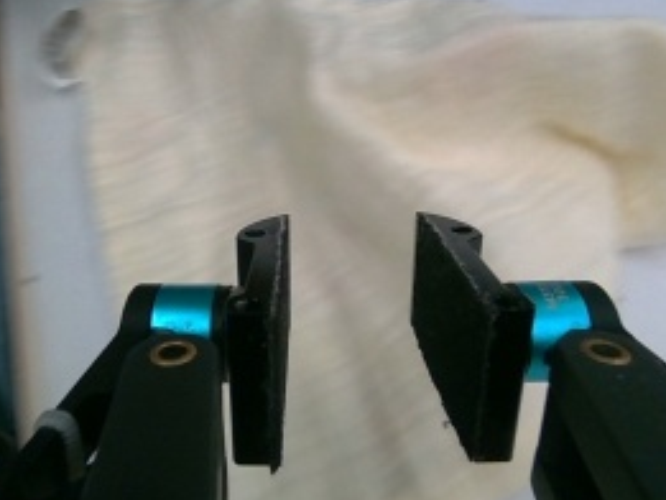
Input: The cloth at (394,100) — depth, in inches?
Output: 9.2 in
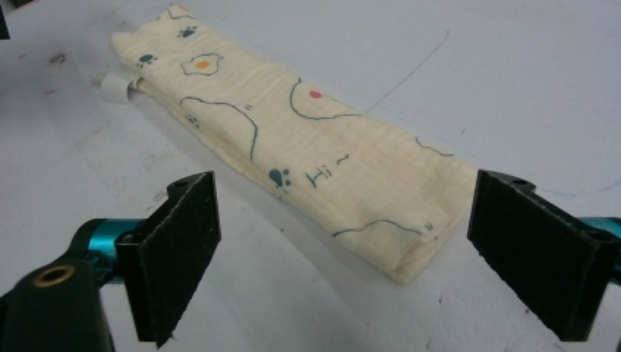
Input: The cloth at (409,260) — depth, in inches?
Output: 5.5 in
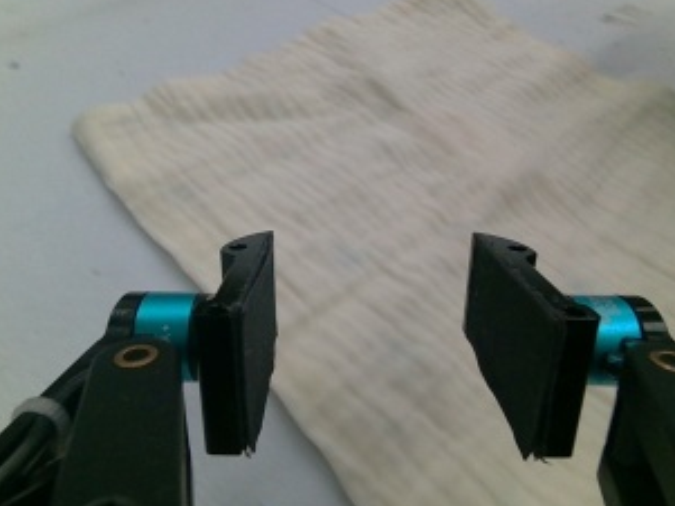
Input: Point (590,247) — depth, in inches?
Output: 8.6 in
